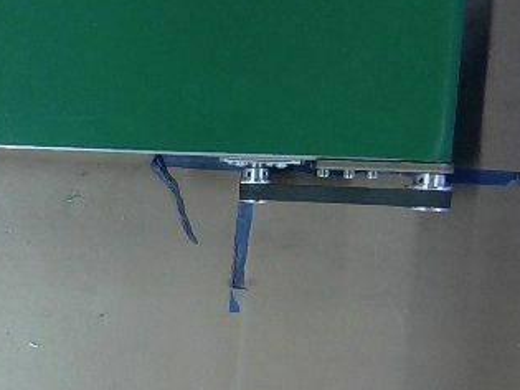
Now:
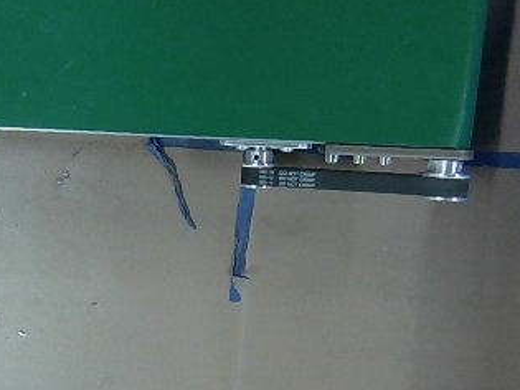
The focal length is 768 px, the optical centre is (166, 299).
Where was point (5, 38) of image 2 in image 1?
[22, 64]
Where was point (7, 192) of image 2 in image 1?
[20, 210]
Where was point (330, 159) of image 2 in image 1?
[322, 174]
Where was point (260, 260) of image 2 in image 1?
[258, 272]
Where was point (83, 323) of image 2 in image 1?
[91, 333]
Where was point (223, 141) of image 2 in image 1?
[222, 157]
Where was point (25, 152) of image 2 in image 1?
[37, 173]
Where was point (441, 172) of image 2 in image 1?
[424, 184]
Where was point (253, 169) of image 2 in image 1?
[250, 185]
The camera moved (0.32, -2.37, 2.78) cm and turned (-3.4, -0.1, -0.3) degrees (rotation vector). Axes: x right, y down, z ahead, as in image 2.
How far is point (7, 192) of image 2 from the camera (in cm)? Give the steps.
Match in image 1: (20, 210)
Lens distortion: small
With the camera's turn undone = (20, 210) rotated by (3.4, 0.1, 0.3) degrees = (21, 163)
Disparity in y = 163 - 192 = -29 px
Pixels from centre = 163 - 299 = -136 px
Depth = (focal length · move down - pixels from centre · move ahead) / disparity = (768 · (-2.37) - (-136) · 2.78) / (-29) = (-1820.16 - (-378.08)) / (-29) = -1442.08 / (-29) = 49.7 cm
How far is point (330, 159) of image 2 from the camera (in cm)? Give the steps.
Match in image 1: (322, 174)
Lens distortion: small
With the camera's turn undone = (322, 174) rotated by (3.4, 0.1, 0.3) degrees = (326, 127)
Disparity in y = 127 - 159 = -32 px
Pixels from centre = 127 - 299 = -172 px
Depth = (focal length · move down - pixels from centre · move ahead) / disparity = (768 · (-2.37) - (-172) · 2.78) / (-32) = (-1820.16 - (-478.16)) / (-32) = -1342 / (-32) = 41.9 cm
